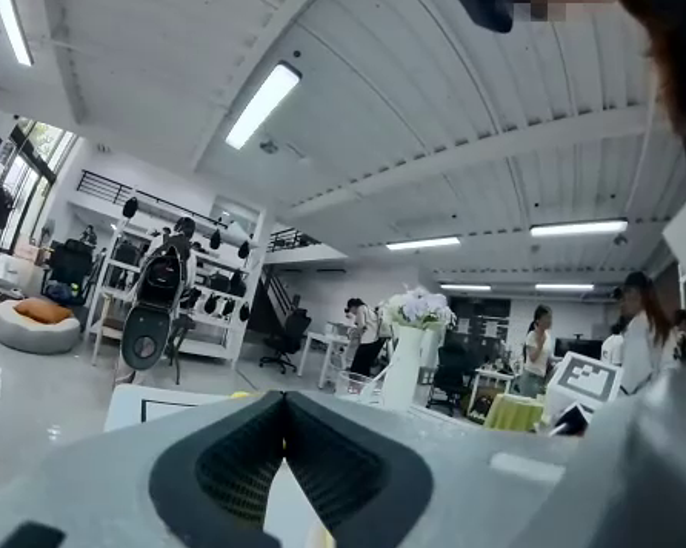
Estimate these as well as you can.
Q: Give the depth of pixel (189, 399) relative to the camera. Measure in m. Just the number.
A: 0.32
Q: What is the distance between the camera and pixel (294, 205) in m? Just the number.
A: 4.04
Q: Could you work out the distance between pixel (383, 163) and pixel (225, 391) in m? Just the number.
A: 3.13
Q: Estimate the distance that separates pixel (136, 260) and pixel (189, 399). Measure in m. Just the number.
A: 2.83
Q: Report the depth value at pixel (225, 391). Measure in m. Just the number.
A: 2.04
Q: What's the depth of pixel (357, 193) in this frame in m? Just the number.
A: 3.14
Q: Tell me how far into the scene pixel (383, 163) sits, measured from the camera. Measure in m. Just the number.
A: 2.68
